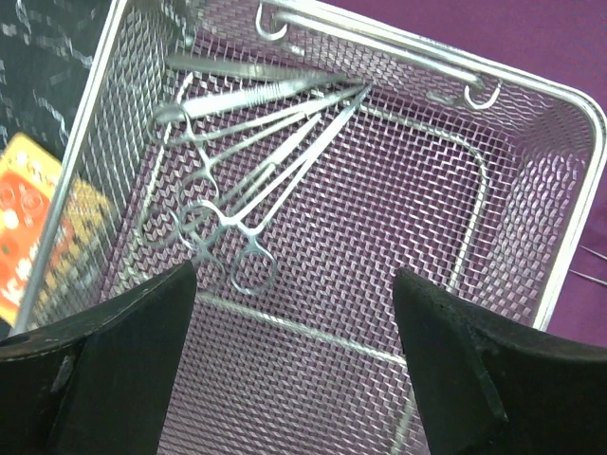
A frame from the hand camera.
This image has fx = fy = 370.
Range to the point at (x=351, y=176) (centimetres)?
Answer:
roughly 24.5 centimetres
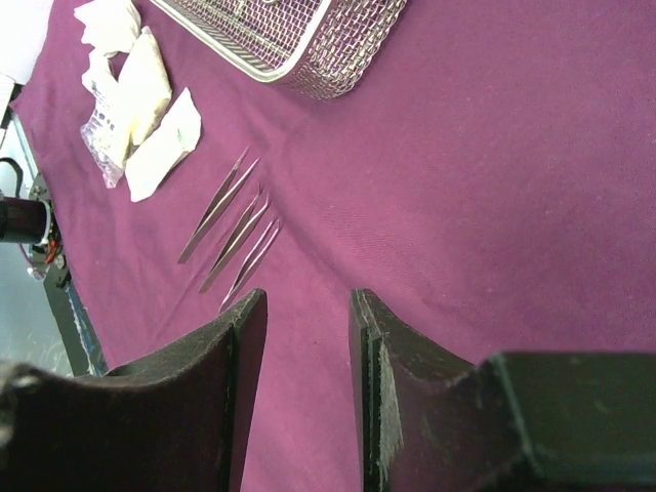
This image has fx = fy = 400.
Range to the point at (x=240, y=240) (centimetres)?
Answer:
roughly 33.3 centimetres
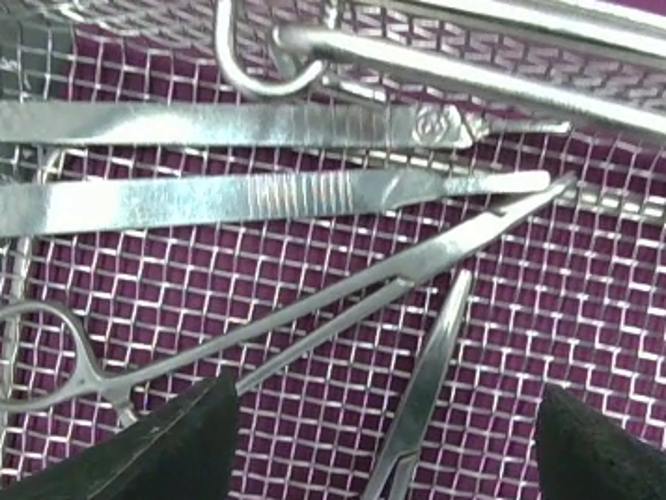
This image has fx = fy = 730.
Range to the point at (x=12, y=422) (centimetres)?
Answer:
roughly 17.4 centimetres
